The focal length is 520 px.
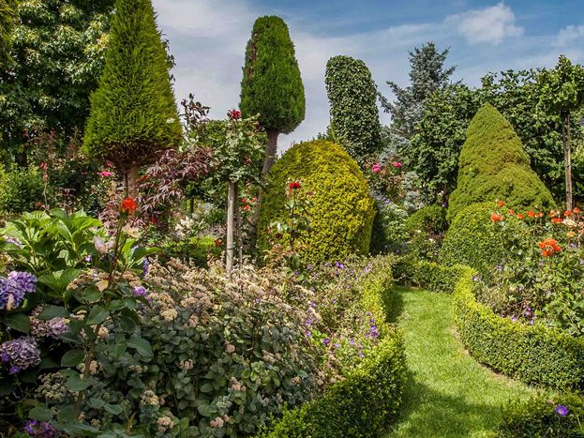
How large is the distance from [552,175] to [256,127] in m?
9.27

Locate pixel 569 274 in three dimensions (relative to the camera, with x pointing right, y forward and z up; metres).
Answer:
(3.06, 5.40, -0.61)

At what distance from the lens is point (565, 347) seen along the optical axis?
15.2 ft

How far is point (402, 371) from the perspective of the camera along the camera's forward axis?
4.97 m

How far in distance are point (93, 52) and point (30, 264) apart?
1517 centimetres

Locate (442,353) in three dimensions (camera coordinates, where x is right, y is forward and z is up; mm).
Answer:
(1888, 6211, -1653)

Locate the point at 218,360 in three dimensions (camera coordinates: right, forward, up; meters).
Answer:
(-0.43, 3.29, -0.88)

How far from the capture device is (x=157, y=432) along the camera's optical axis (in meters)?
2.89

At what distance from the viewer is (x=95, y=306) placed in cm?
214

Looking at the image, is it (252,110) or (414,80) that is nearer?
(252,110)

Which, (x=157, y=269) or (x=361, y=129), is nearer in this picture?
(x=157, y=269)

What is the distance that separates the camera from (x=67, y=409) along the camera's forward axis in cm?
223

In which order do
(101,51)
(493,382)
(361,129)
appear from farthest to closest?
1. (361,129)
2. (101,51)
3. (493,382)

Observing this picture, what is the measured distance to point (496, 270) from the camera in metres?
7.11

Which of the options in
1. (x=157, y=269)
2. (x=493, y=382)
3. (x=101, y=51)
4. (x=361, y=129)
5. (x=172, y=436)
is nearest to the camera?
(x=172, y=436)

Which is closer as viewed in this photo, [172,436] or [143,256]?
[172,436]

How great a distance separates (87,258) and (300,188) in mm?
4956

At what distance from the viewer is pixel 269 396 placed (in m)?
3.50

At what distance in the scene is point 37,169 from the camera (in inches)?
623

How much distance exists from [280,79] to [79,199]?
8731 millimetres

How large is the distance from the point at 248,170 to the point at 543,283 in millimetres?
4353

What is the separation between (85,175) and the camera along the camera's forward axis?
54.2 ft

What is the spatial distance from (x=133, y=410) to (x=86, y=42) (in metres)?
16.8
